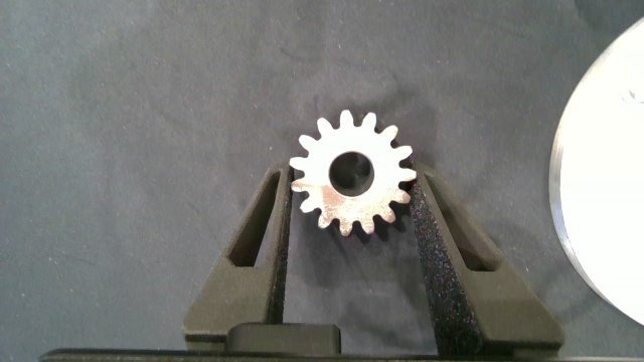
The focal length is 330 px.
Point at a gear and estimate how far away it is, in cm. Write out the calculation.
Position in the image: (352, 140)
Endpoints: (348, 110), (357, 220)
Span in the image = sqrt((357 - 348)^2 + (220 - 110)^2) = 110 px
True span: about 3.8 cm
Distance from the camera = focal length * true span / span in the image = 330 * 3.8 / 110 = 11.4 cm
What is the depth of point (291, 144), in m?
0.133
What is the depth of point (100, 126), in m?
0.136
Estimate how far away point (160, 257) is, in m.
0.143
